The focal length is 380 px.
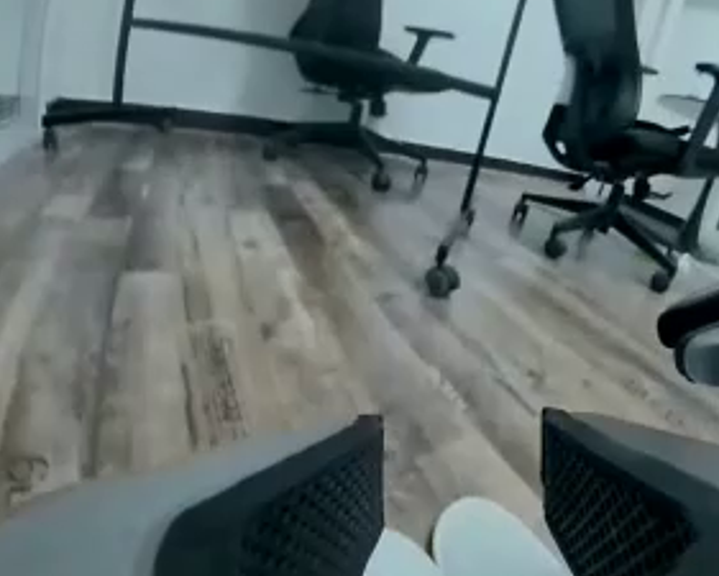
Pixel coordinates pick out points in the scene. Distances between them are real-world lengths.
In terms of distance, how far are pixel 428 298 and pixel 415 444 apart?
0.323 meters

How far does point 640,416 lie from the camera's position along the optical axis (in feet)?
1.534

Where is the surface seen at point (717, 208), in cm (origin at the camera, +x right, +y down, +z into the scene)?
(226.9, -44.4, 177.7)

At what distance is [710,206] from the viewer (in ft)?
5.942

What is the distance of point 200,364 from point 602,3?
3.707 ft

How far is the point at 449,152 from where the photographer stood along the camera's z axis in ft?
6.573

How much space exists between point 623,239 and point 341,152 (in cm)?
128.5

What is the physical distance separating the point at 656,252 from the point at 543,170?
5.314 feet

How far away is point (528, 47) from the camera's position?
1795 millimetres

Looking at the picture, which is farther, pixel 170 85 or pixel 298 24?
pixel 170 85

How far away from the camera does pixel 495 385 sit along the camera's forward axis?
508 mm

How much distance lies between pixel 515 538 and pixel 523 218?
1.204 metres

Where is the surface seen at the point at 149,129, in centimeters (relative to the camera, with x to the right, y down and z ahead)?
(-83.7, -58.2, 138.7)

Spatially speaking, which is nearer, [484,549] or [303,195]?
[484,549]

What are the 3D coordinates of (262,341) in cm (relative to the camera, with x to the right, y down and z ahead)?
(-12.6, 7.0, 51.3)

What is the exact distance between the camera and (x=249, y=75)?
146.1cm

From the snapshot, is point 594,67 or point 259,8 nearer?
point 594,67

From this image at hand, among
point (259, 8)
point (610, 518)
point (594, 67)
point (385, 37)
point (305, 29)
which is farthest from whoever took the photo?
point (385, 37)

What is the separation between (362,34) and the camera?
3.825ft

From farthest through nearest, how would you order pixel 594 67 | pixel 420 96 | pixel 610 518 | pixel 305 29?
pixel 420 96 > pixel 305 29 > pixel 594 67 > pixel 610 518

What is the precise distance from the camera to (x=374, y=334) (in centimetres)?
57.2

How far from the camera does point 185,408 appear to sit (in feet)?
1.312

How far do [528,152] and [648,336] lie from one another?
1887 millimetres
